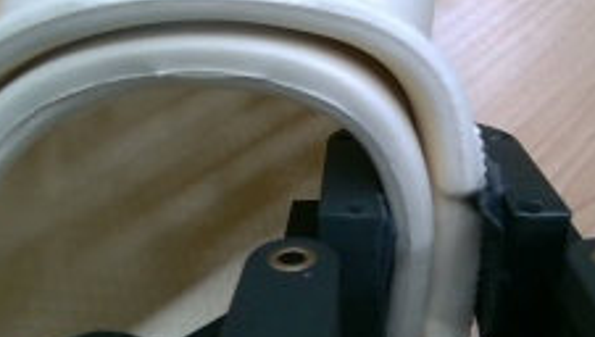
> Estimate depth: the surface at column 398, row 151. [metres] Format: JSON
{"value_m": 0.083}
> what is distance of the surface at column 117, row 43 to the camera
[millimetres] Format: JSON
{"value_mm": 79}
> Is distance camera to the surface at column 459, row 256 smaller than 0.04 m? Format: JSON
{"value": false}
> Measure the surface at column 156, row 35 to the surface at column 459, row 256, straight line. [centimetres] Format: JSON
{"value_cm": 5.4}
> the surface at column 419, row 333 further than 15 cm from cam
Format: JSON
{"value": false}
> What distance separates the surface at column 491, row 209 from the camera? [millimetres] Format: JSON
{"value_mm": 84}
